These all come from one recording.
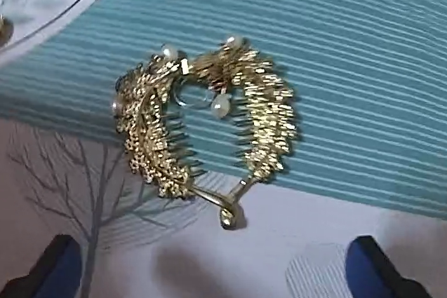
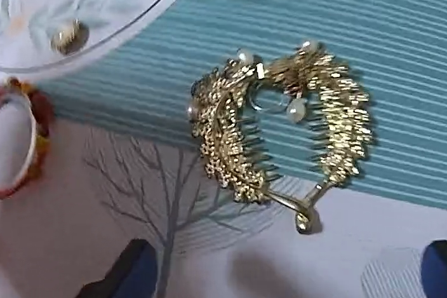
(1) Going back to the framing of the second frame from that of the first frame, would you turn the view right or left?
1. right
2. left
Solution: 2
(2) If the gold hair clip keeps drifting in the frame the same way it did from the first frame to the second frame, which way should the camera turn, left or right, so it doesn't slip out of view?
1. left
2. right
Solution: 2
